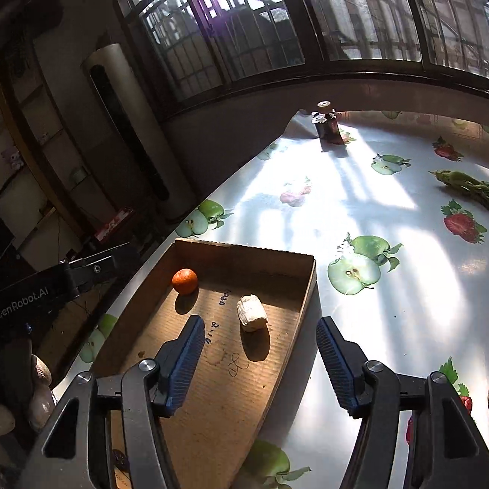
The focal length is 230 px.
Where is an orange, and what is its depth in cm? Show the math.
Pixel: (184, 281)
Edges: (177, 272), (193, 291)
Size in the image = sqrt((193 - 177)**2 + (291 - 272)**2) = 25 px
Actual size ~ 3.1 cm
Depth = focal length * actual size / size in the image = 230 * 3.1 / 25 = 28.5 cm
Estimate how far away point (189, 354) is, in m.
0.087
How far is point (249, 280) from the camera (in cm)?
26.9
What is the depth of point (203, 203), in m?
0.386
